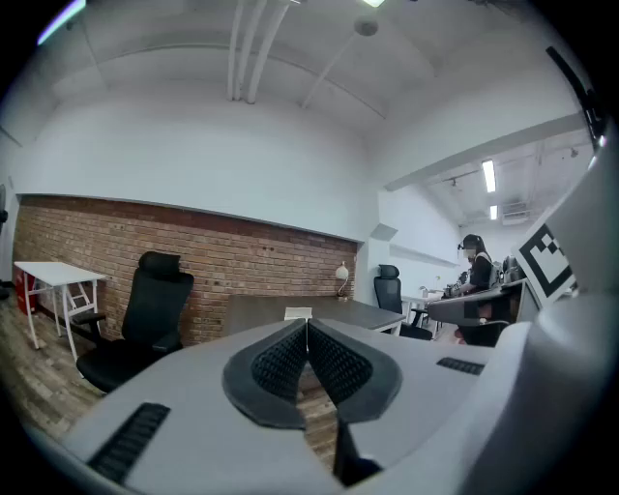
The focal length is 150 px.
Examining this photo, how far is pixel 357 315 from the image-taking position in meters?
0.962

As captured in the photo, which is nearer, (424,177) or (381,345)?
(381,345)

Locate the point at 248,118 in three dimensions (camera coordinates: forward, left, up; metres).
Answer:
(1.147, 0.604, 1.350)

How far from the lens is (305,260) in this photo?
58.53 inches

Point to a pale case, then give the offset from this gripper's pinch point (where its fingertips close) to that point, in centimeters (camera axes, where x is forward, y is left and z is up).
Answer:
[297, 313], offset (74.3, 6.6, -34.4)

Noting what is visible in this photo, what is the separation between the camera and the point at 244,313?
79.2 cm

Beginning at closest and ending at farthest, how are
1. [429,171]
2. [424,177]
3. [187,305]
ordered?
[187,305], [429,171], [424,177]

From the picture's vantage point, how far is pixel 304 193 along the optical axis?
1370mm

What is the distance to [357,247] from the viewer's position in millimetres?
1807

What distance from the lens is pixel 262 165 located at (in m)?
1.205

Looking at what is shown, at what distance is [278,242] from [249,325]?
848 mm

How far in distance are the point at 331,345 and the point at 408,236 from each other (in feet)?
8.900

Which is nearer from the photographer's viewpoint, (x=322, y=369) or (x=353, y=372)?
(x=353, y=372)

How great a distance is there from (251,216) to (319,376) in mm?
1217

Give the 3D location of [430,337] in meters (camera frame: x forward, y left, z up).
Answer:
(1.119, -1.303, -0.935)

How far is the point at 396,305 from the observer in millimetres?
1507

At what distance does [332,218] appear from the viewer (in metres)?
1.497

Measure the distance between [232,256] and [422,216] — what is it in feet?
11.134
